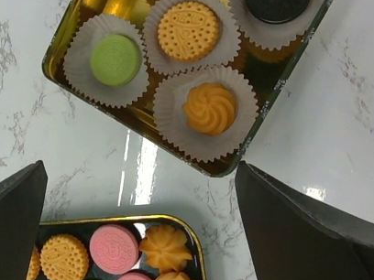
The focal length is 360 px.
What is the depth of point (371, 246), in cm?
6.5
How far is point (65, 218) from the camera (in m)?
0.342
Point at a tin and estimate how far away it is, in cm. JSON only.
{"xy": [118, 0], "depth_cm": 31.0}
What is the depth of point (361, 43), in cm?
25.8
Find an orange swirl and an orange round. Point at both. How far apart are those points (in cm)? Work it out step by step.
Orange swirl: pixel (210, 107), depth: about 27.5 cm
Orange round: pixel (189, 31), depth: about 28.3 cm
Difference in the image plane: about 6.2 cm
Depth difference = 28.3 - 27.5 = 0.8 cm
Straight-line distance = sqrt(difference in the image plane^2 + depth difference^2) = sqrt(6.2^2 + 0.8^2) = 6.3 cm
